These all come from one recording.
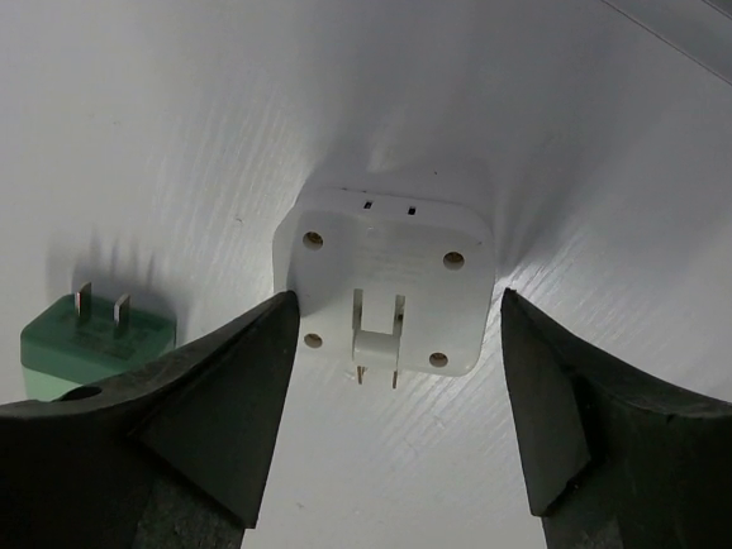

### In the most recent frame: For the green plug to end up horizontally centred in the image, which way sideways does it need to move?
right

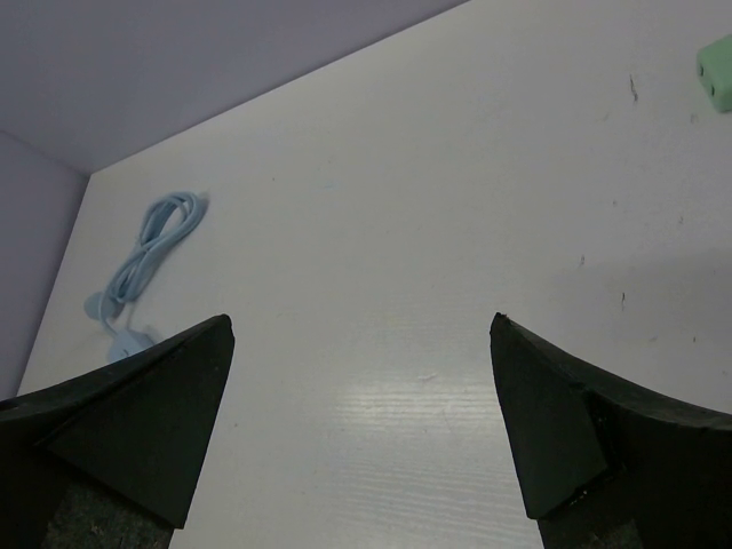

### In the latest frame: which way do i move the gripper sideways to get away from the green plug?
left

